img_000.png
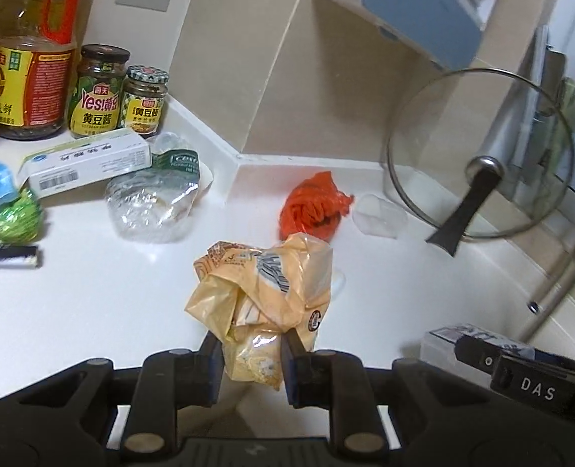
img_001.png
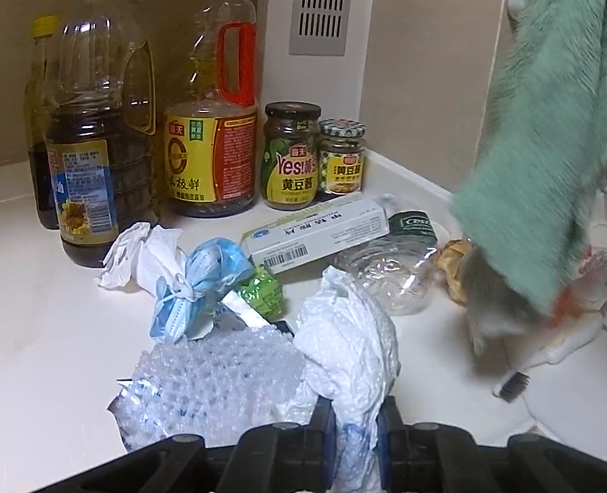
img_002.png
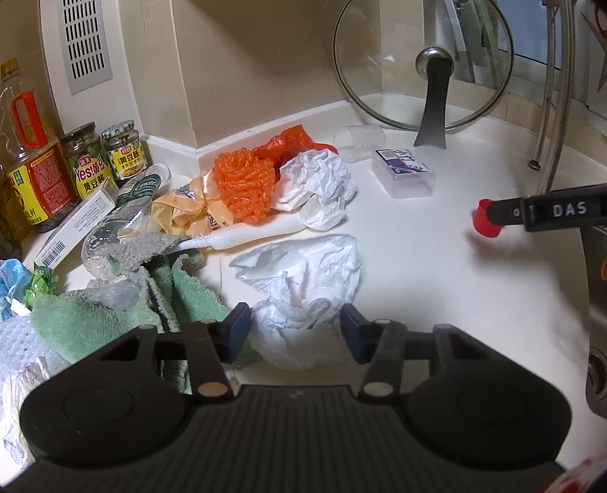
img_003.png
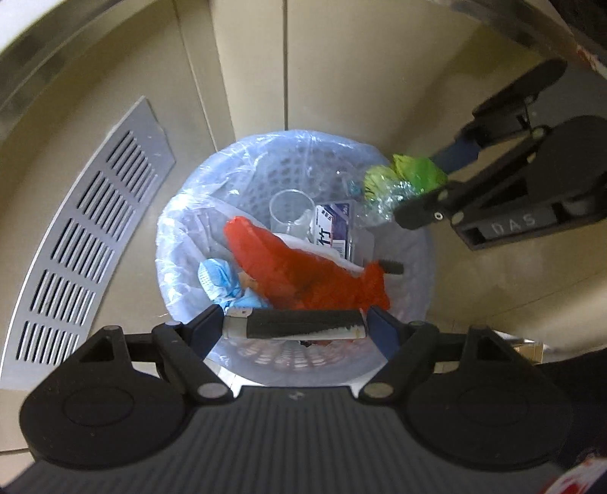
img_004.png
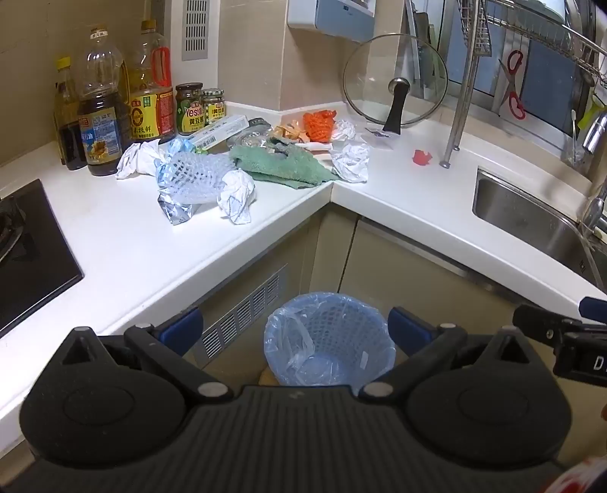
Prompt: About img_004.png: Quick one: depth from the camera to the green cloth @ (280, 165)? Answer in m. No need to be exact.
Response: 0.42

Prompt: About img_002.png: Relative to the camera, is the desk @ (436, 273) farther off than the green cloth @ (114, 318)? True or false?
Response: True.

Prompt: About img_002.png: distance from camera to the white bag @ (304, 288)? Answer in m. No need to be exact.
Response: 0.16

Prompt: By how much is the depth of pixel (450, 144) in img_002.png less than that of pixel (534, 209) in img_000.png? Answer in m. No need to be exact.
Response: 0.17

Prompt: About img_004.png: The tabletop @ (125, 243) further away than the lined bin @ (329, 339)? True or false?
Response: False.

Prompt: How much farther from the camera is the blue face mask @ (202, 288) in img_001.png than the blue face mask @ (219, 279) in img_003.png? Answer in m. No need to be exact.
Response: 0.08

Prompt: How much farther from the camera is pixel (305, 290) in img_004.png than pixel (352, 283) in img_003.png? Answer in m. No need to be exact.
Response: 0.39

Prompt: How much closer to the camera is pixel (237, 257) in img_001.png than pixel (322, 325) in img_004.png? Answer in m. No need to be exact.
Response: 0.25

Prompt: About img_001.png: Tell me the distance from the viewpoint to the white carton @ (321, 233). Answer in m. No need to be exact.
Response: 0.39

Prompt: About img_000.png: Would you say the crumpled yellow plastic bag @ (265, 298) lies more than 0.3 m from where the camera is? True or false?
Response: False.

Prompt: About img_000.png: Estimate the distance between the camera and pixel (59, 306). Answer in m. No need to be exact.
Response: 0.23

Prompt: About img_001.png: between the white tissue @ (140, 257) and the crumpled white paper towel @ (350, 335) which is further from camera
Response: white tissue

